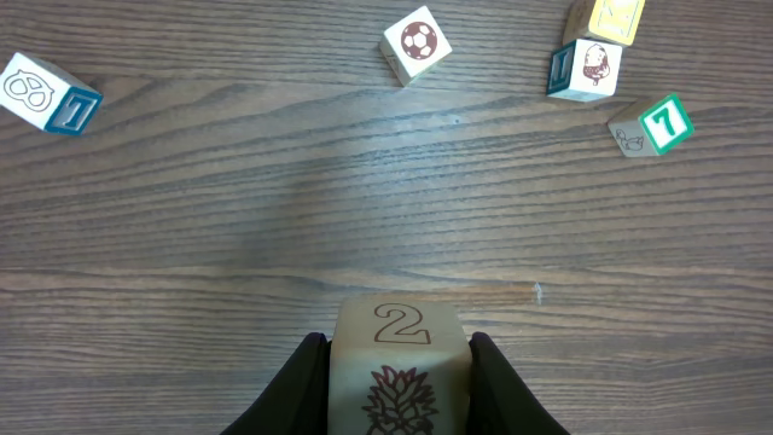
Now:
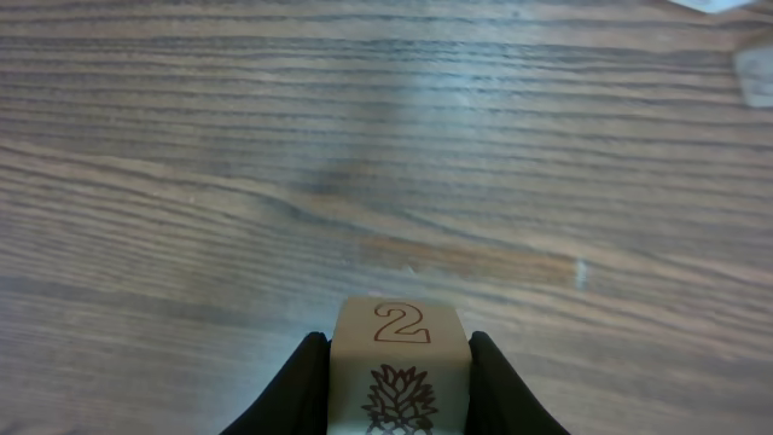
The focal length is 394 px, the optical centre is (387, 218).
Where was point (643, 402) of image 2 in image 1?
[607, 383]
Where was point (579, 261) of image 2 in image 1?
[536, 284]
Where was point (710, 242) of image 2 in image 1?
[625, 253]
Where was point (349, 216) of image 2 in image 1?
[362, 281]
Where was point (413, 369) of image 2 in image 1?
moved
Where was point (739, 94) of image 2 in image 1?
[618, 149]
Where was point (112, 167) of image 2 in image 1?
[178, 274]
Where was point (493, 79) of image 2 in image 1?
[449, 166]
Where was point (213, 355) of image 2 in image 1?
hidden
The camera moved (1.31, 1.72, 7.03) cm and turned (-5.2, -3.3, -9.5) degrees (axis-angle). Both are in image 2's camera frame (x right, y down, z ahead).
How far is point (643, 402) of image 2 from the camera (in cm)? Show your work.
Same point in image 1: (607, 383)
Lens distortion: small
With the camera's turn undone = (607, 383) rotated by (5.2, 3.3, 9.5) degrees = (601, 382)
Shift in x = 601 - 643 = -42 px
Pixels from centre = 601 - 387 = 214 px
Depth = (focal length × move right - pixels from centre × move ahead) / shift = (394 × 1.31 - 214 × 7.03) / (-42) = (516.14 - 1504.42) / (-42) = -988.28 / (-42) = 23.5 cm
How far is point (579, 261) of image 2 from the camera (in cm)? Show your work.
Same point in image 1: (536, 284)
Lens distortion: small
With the camera's turn undone = (536, 284) rotated by (5.2, 3.3, 9.5) degrees = (550, 275)
Shift in x = 550 - 579 = -29 px
Pixels from centre = 550 - 387 = 163 px
Depth = (focal length × move right - pixels from centre × move ahead) / shift = (394 × 1.31 - 163 × 7.03) / (-29) = (516.14 - 1145.89) / (-29) = -629.75 / (-29) = 21.7 cm
